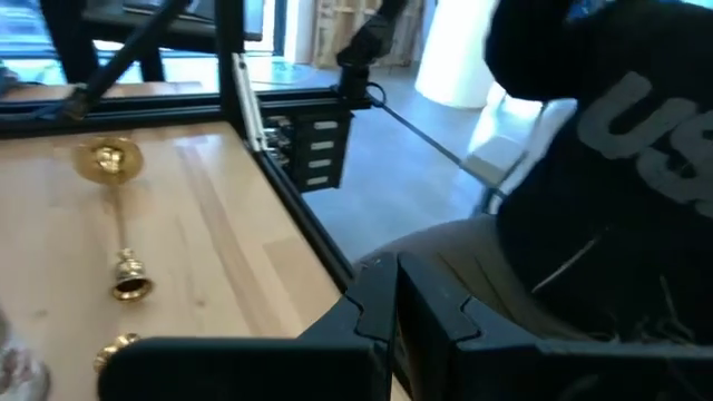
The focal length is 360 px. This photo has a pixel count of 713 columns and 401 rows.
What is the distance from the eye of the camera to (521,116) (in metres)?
3.350

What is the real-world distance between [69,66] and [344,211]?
1.204 metres

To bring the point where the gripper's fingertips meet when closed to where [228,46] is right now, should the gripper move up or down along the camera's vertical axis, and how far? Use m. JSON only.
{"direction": "up", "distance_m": 0.256}

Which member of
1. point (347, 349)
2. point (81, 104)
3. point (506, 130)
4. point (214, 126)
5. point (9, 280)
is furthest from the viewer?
point (506, 130)

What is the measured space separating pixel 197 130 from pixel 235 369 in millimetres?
602

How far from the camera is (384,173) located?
2.151 metres

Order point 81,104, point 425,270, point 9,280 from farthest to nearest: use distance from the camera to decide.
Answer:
point 81,104, point 9,280, point 425,270

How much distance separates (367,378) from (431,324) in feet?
0.118

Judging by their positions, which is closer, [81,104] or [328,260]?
[328,260]

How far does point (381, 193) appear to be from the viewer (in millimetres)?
1978

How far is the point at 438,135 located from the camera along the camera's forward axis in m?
2.746

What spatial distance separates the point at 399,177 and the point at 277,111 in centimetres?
153.7

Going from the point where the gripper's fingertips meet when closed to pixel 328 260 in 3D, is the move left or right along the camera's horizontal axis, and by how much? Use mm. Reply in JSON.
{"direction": "left", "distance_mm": 45}

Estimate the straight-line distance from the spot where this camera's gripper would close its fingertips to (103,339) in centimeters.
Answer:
29.6

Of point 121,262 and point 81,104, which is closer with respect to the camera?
point 121,262

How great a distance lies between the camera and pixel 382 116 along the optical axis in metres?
2.830

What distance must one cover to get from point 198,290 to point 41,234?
175 millimetres

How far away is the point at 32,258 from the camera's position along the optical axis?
33.5 centimetres

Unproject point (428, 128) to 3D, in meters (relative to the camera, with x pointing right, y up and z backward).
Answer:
(0.533, 0.587, -2.810)

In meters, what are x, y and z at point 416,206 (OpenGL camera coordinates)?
(0.300, -0.014, -1.931)

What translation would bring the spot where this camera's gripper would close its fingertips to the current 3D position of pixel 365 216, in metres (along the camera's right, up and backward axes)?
(0.020, -0.043, -1.677)

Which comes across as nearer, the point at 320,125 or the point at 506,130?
the point at 320,125

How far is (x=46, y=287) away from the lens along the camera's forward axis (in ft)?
1.029

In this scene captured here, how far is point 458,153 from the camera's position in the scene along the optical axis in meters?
2.558

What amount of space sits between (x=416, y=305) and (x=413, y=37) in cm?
406.0

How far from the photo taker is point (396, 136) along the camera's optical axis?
2.594m

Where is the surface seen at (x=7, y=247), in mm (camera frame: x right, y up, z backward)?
(-334, -42, -338)
